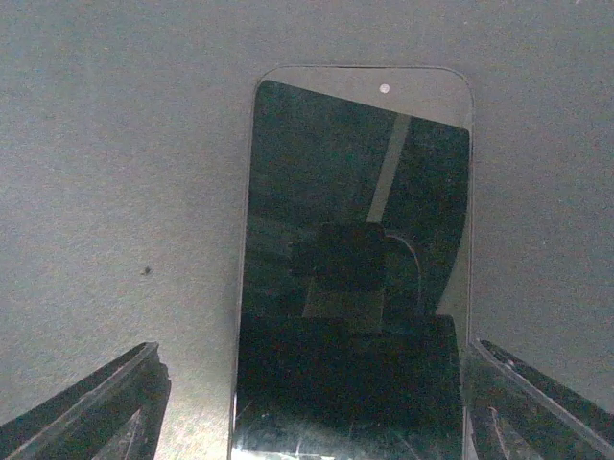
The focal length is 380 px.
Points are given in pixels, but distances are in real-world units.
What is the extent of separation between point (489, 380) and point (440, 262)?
47 millimetres

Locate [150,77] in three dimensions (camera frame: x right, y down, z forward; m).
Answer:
(-0.056, -0.056, 0.136)

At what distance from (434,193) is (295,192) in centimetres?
4.6

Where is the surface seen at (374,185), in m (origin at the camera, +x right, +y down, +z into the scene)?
(0.024, -0.015, 0.126)

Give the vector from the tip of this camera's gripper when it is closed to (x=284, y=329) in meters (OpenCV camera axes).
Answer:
(-0.009, -0.001, 0.027)

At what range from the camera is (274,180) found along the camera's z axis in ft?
0.420

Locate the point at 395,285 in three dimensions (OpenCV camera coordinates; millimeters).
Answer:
(30, 18, 122)

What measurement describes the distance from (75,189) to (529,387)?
146mm

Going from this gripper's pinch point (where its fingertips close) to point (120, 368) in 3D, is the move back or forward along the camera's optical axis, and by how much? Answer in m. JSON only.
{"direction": "back", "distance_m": 0.020}

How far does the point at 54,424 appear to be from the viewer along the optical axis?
5.7 centimetres

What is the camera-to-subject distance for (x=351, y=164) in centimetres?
12.7

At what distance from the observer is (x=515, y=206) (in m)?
0.123

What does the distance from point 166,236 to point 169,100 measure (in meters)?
0.049

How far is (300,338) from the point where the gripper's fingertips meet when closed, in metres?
0.027

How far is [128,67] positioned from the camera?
137mm

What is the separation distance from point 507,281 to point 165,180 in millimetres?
120

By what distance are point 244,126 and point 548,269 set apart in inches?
4.41

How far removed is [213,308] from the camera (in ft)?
0.414

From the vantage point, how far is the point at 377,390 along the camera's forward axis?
0.119 m

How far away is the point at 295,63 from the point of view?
5.24 inches

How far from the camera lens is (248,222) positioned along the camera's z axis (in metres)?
0.127

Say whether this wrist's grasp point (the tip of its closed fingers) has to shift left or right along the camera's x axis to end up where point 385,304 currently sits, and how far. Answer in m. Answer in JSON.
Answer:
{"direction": "right", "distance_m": 0.024}
